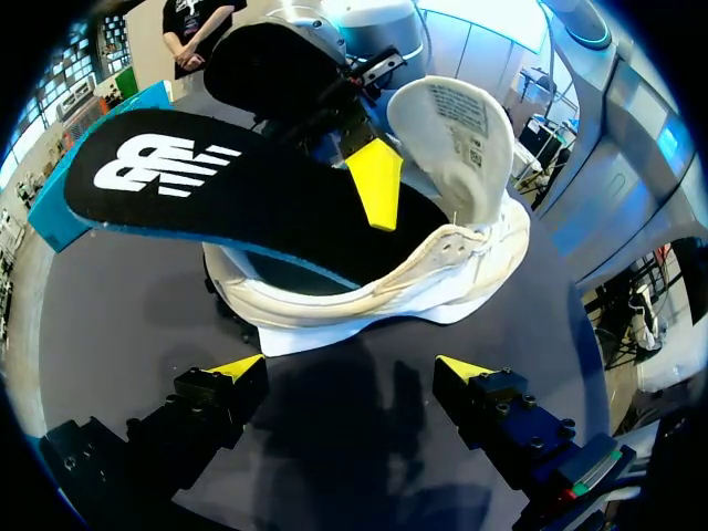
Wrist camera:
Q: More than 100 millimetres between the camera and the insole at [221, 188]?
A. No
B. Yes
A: A.
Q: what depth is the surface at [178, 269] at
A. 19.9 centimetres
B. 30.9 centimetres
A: A.
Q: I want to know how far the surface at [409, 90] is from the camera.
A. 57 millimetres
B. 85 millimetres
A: B.
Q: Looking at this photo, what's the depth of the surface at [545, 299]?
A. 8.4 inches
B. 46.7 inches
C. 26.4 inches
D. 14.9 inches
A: A.
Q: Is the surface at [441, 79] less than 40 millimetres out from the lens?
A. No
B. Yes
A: A.
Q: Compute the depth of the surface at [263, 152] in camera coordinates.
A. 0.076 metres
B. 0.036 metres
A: A.
